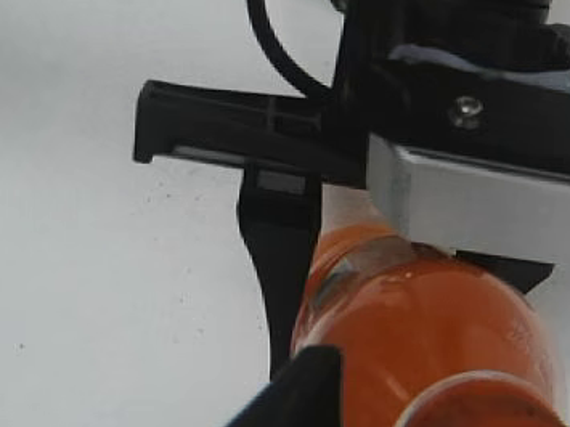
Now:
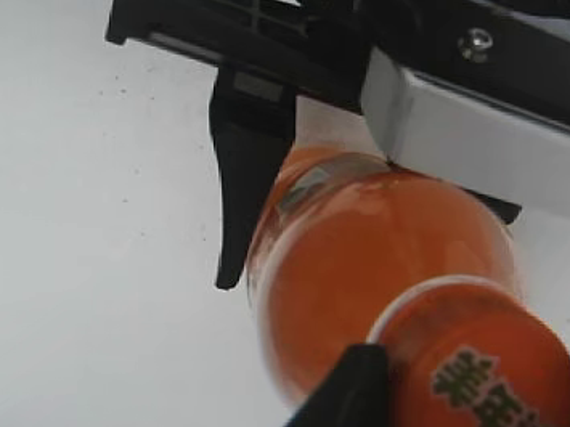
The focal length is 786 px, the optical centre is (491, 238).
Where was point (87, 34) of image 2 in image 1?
[129, 150]
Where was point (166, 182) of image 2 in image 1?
[216, 279]
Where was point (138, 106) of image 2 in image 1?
[183, 211]
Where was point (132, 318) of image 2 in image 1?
[199, 414]
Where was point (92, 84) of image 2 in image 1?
[138, 196]
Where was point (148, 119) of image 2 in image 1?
[193, 221]
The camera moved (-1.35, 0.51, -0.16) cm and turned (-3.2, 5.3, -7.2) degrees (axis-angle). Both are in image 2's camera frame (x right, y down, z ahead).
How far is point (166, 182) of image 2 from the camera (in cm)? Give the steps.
In image 1: (216, 279)
Lens distortion: small
Without the rotation = (216, 279) rotated by (3.2, -5.3, 7.2) degrees = (131, 195)
Shift in x = 131 − 166 = -35 px
Pixels from centre = 131 − 491 = -360 px
Depth = (focal length × move right − pixels from centre × move ahead) / shift = (786 × (-1.35) − (-360) × (-0.16)) / (-35) = (-1061.1 − 57.6) / (-35) = -1118.7 / (-35) = 32.0 cm
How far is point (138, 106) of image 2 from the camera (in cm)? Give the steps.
In image 1: (183, 211)
Lens distortion: small
Without the rotation = (183, 211) rotated by (3.2, -5.3, 7.2) degrees = (103, 120)
Shift in x = 103 − 138 = -35 px
Pixels from centre = 103 − 491 = -388 px
Depth = (focal length × move right − pixels from centre × move ahead) / shift = (786 × (-1.35) − (-388) × (-0.16)) / (-35) = (-1061.1 − 62.08) / (-35) = -1123.18 / (-35) = 32.1 cm
